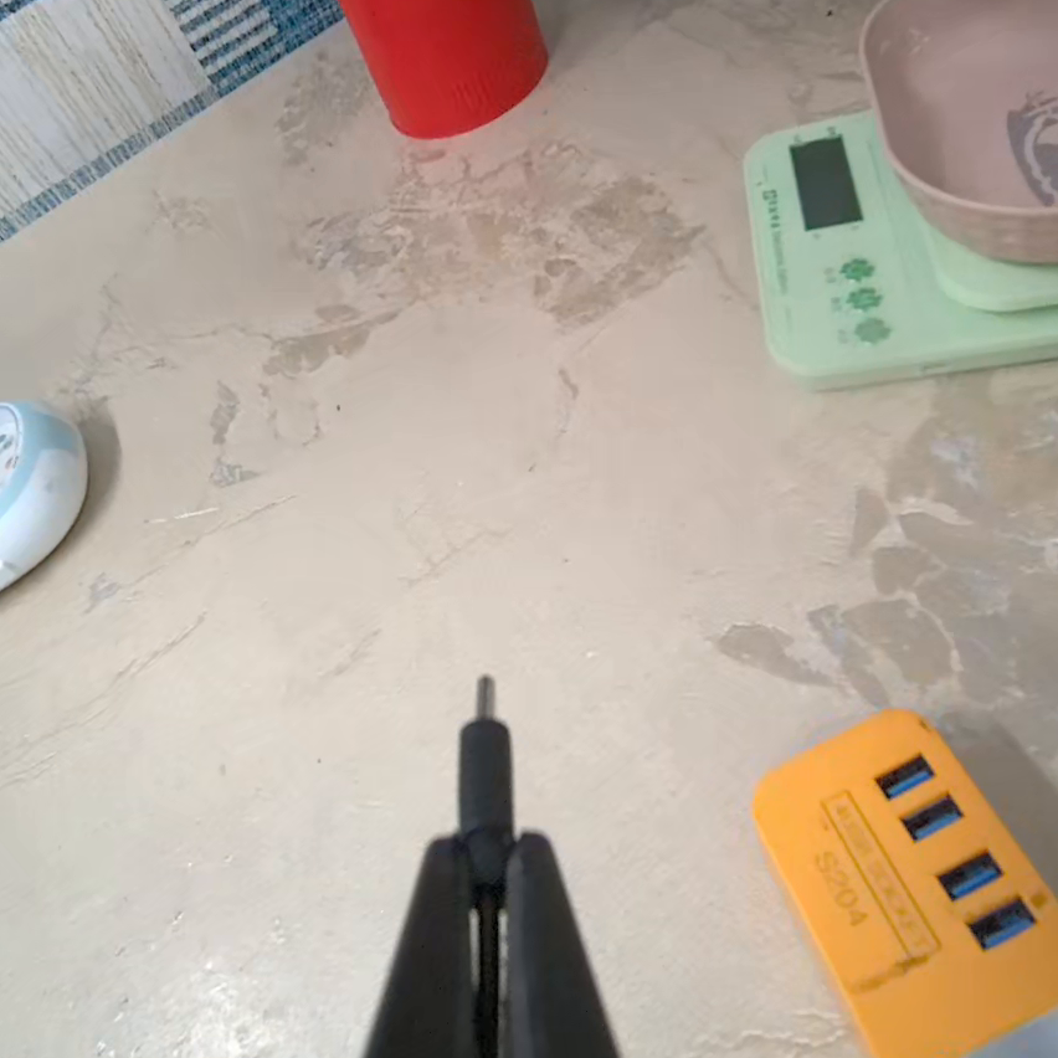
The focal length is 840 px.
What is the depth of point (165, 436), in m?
0.423
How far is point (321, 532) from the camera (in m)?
0.350
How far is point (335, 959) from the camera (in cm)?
24.8
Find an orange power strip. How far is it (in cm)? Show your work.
Pixel: (954, 953)
Edges: (836, 983), (1039, 875)
Size in the image = √((1039 - 836)² + (983 - 875)²) = 230 px
True size ≈ 4.9 cm
Distance from the camera = focal length × true size / size in the image = 840 × 4.9 / 230 = 17.9 cm
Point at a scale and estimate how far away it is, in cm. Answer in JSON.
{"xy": [879, 301], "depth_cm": 29.8}
